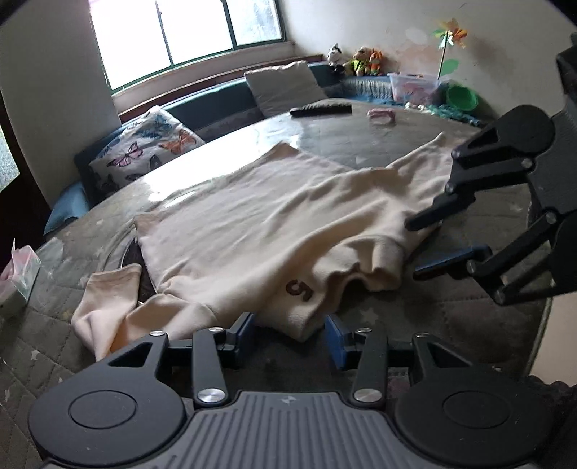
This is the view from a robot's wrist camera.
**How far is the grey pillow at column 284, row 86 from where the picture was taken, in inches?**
72.0 in

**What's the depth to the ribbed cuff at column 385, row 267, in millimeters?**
189 mm

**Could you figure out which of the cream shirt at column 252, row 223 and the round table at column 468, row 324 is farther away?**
The cream shirt

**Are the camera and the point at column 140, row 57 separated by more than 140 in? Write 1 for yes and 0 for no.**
0

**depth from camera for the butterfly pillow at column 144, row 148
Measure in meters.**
1.314 m

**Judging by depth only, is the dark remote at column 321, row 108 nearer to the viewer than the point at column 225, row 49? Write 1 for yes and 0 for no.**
1

